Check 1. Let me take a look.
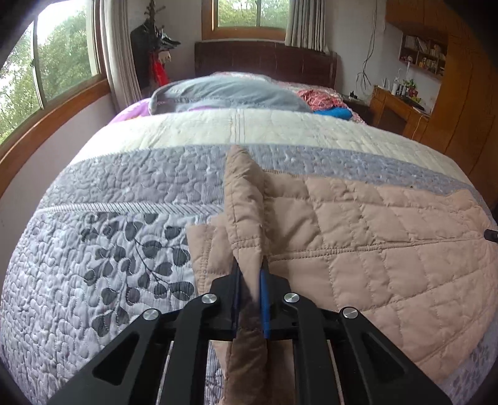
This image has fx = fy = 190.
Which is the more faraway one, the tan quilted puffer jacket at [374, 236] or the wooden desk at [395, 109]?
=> Looking at the tan quilted puffer jacket at [374, 236] and the wooden desk at [395, 109], the one further back is the wooden desk.
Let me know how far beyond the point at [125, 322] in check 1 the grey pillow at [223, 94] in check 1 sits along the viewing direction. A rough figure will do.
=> The camera's distance to the grey pillow at [223, 94] in check 1 is greater than its distance to the point at [125, 322] in check 1 by 52 centimeters.
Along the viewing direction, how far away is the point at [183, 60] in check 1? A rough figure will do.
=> In camera coordinates, the point at [183, 60] in check 1 has a depth of 173 centimeters.
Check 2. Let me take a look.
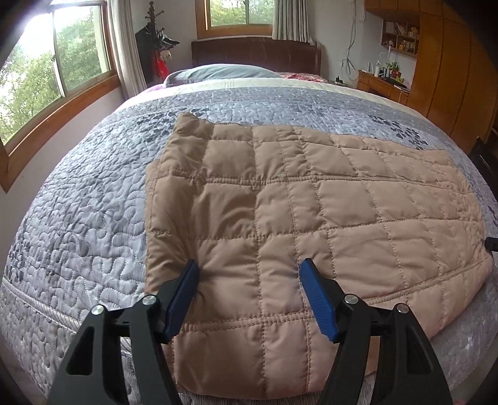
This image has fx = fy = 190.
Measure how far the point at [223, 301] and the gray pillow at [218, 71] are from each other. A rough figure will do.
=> A string stretched from the point at [223, 301] to the gray pillow at [218, 71] would measure 111 centimeters.
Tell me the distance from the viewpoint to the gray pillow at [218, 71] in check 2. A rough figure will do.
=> The camera is separated from the gray pillow at [218, 71] in check 2 by 83 centimeters.
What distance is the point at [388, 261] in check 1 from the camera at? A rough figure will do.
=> The distance between the lens and the point at [388, 261] in check 1 is 14 centimeters.
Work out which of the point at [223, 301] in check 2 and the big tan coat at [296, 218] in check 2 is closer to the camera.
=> Comparing the point at [223, 301] in check 2 with the big tan coat at [296, 218] in check 2, the nearer to the camera is the point at [223, 301] in check 2.
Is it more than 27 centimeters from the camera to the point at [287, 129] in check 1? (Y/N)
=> Y
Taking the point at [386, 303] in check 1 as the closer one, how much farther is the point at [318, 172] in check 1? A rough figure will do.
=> Compared with the point at [386, 303] in check 1, the point at [318, 172] in check 1 is farther from the lens by 17 centimeters.
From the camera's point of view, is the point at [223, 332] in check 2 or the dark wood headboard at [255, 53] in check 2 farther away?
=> Between the dark wood headboard at [255, 53] in check 2 and the point at [223, 332] in check 2, the one lying at greater depth is the dark wood headboard at [255, 53] in check 2.
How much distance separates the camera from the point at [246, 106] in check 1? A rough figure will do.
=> The point at [246, 106] in check 1 has a depth from the camera of 65 centimeters.
